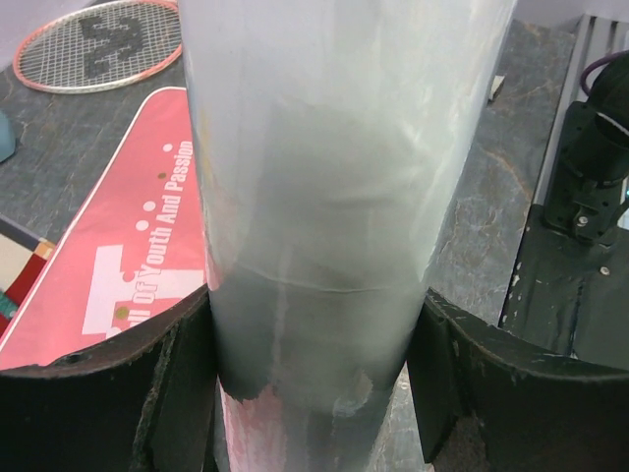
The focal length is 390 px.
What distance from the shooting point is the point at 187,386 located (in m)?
0.098

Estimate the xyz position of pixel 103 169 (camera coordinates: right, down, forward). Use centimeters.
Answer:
(-25.1, -7.9, 44.4)

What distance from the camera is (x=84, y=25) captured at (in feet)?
1.859

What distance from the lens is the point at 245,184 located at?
0.252 feet

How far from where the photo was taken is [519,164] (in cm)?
44.3

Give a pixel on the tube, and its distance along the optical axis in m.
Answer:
[334,197], 0.074 m

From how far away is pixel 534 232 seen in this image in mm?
398

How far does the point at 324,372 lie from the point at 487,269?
325 mm

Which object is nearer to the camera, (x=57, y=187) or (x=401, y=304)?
(x=401, y=304)

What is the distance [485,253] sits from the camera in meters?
0.388

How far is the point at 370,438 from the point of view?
12.2 cm

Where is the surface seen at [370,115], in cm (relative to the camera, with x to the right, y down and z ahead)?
(0.9, -2.1, 6.7)

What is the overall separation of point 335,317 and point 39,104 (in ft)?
1.904

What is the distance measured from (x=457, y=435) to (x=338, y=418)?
35mm

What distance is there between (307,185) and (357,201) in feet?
0.034

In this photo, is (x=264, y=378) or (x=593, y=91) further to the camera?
(x=593, y=91)

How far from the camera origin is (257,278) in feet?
0.285

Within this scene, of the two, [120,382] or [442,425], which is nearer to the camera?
[120,382]
